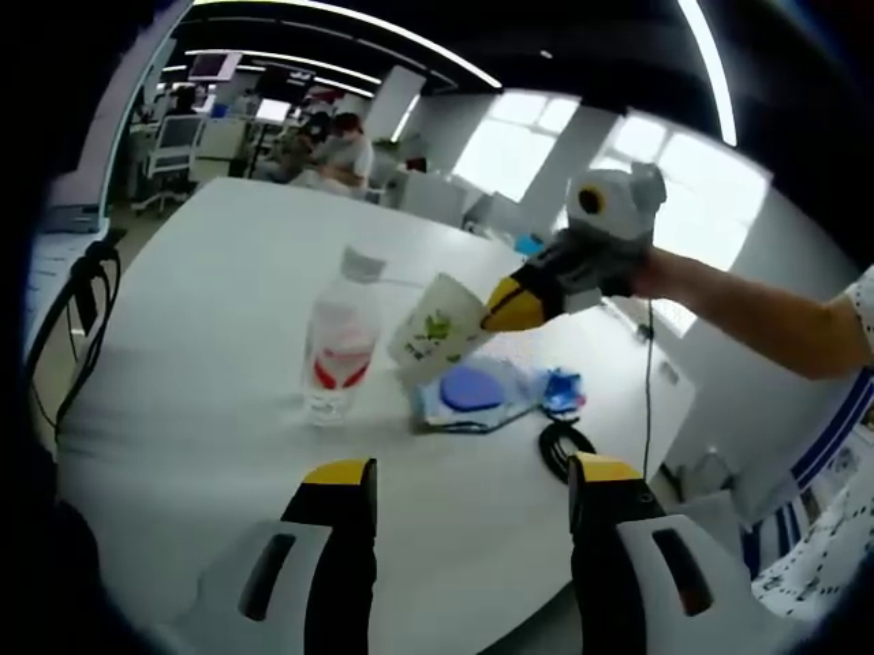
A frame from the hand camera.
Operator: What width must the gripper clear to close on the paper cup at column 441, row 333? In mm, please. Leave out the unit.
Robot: 57
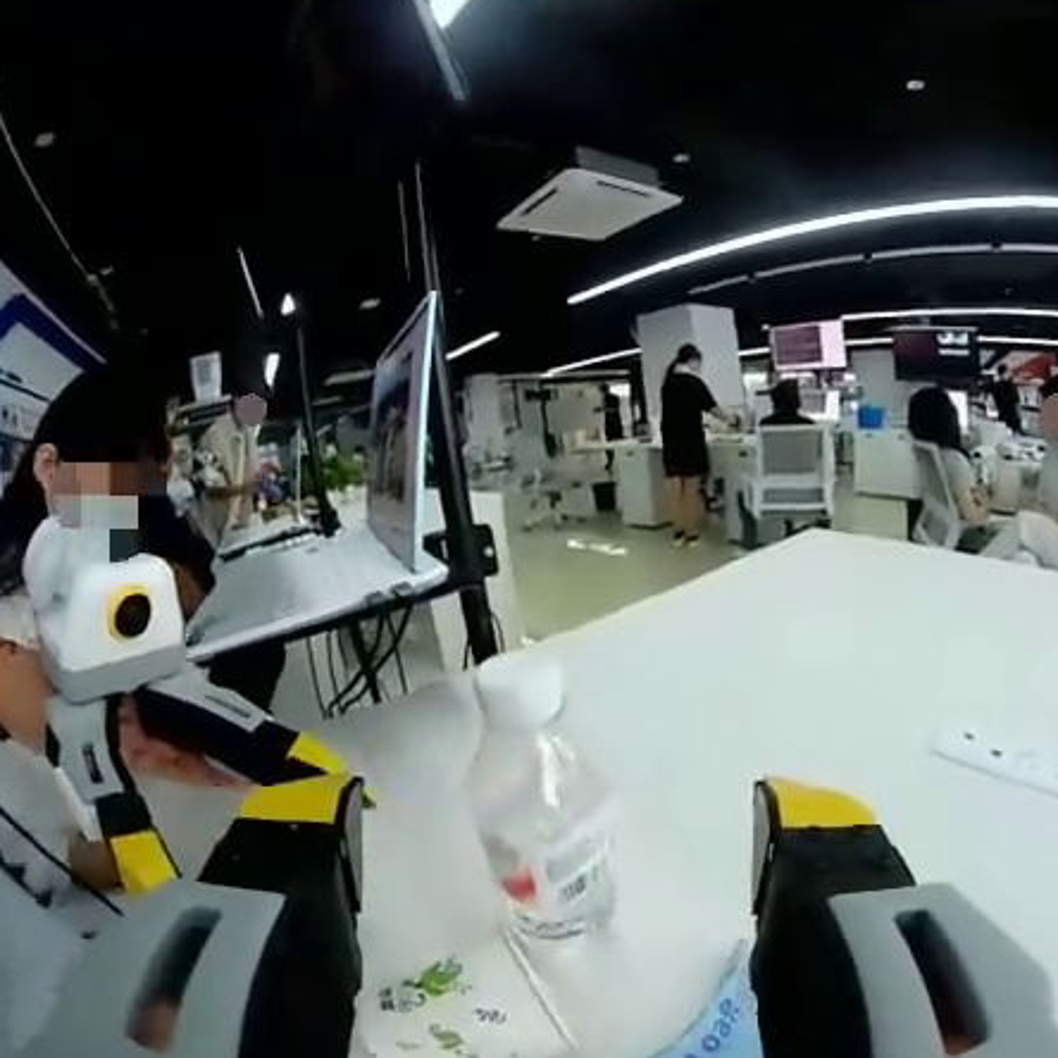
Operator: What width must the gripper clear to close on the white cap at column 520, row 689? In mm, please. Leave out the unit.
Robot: 32
